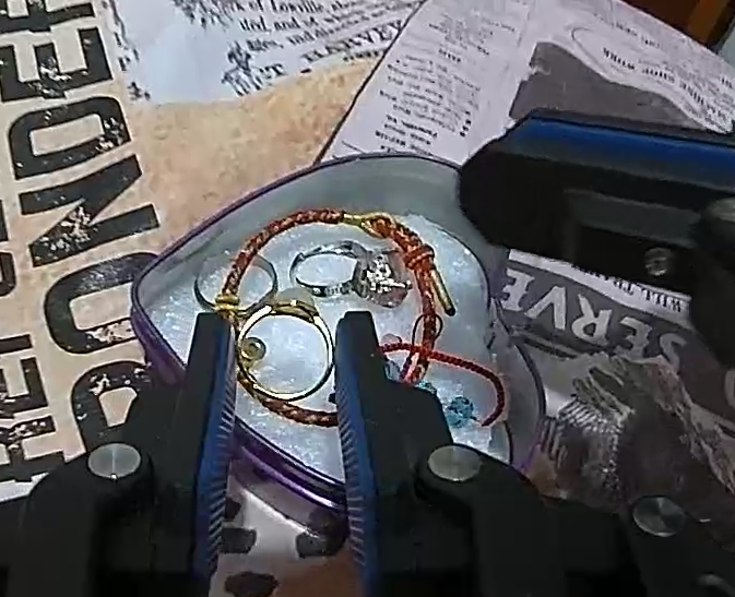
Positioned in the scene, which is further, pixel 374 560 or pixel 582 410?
pixel 582 410

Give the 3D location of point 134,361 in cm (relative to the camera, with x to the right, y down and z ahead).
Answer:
(-6.3, 1.9, 17.7)

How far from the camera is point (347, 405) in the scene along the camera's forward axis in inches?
3.90

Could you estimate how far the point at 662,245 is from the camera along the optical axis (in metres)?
0.094

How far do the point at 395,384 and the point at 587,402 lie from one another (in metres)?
0.101

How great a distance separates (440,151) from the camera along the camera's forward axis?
0.229 meters

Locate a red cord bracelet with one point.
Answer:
(414,261)

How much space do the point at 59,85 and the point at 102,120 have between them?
0.079ft

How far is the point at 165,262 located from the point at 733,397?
0.171 metres

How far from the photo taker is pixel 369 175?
0.185m

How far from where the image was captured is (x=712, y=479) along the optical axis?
0.177 m

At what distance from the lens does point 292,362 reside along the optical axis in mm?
161

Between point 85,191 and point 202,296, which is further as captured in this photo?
point 85,191

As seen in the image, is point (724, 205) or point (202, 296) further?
point (202, 296)

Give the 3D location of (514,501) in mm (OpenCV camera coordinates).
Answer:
(18, 25, 79)

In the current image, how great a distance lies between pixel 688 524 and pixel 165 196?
6.74 inches

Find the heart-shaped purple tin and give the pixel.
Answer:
(168, 277)

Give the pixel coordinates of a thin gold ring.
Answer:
(280, 354)

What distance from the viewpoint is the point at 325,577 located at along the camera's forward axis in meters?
0.153

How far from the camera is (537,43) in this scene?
0.884 ft
